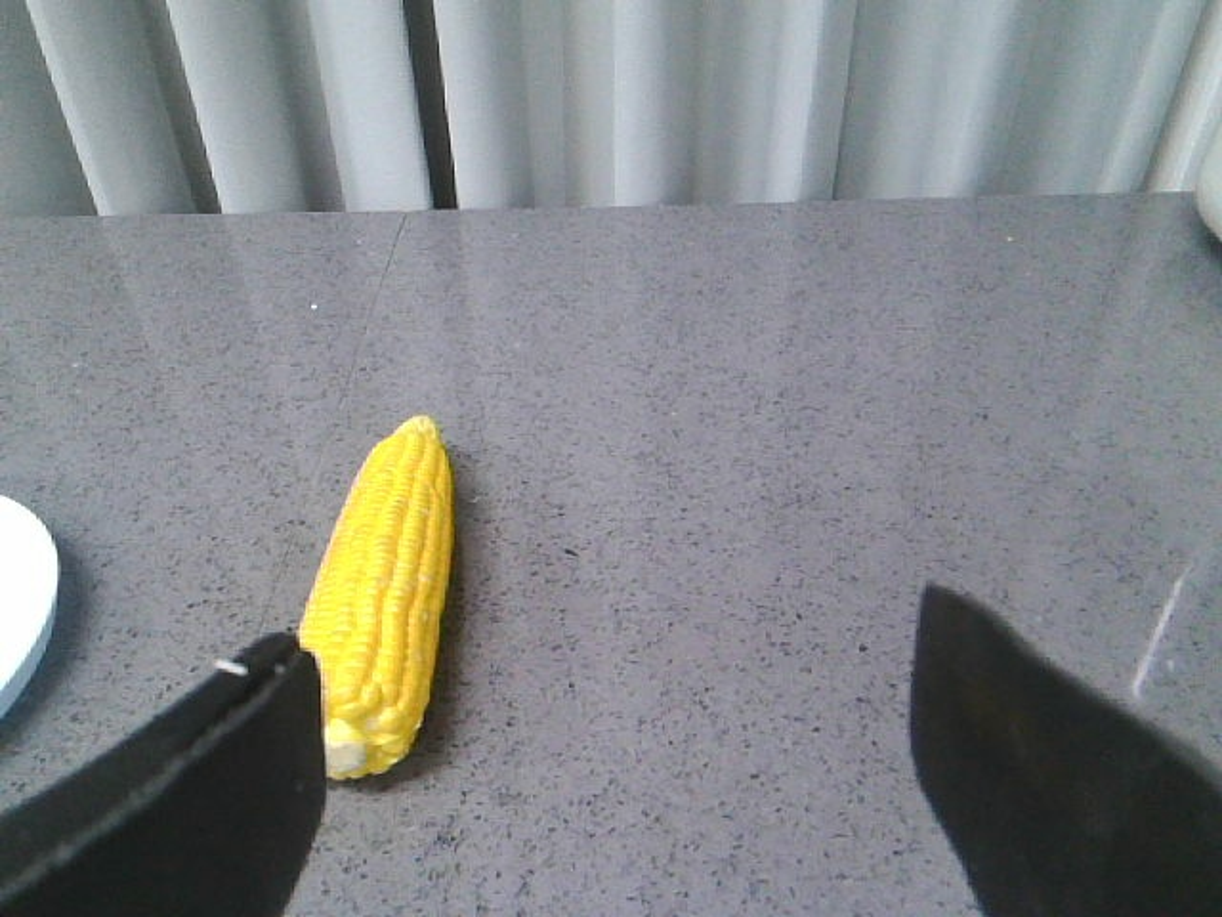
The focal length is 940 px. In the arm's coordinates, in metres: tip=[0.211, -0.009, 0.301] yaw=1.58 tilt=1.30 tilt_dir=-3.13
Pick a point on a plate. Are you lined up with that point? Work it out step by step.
Plate: at (35, 572)
Going straight down, the gripper lands: below the image
Error right in the image ≈ -0.238 m
Error up in the image ≈ 0.197 m
Image right, in the arm's axes = (cos(yaw), sin(yaw)) = (cos(1.58), sin(1.58)) = (-0.009, 1.000)
Image up, in the arm's axes = (-sin(yaw), cos(yaw)) = (-1.000, -0.009)
Move = error right × image right + error up × image up = -0.238 × (-0.009, 1.000) + 0.197 × (-1.000, -0.009) = (-0.195, -0.240) m
Target = tip + move = (0.211, -0.009) + (-0.195, -0.240) = (0.016, -0.249) m
Length of the move = √((-0.195)² + (-0.240)²) = 0.309 m
Lined up (within 0.02 m)? 0.309 ≥ 0.02, so no
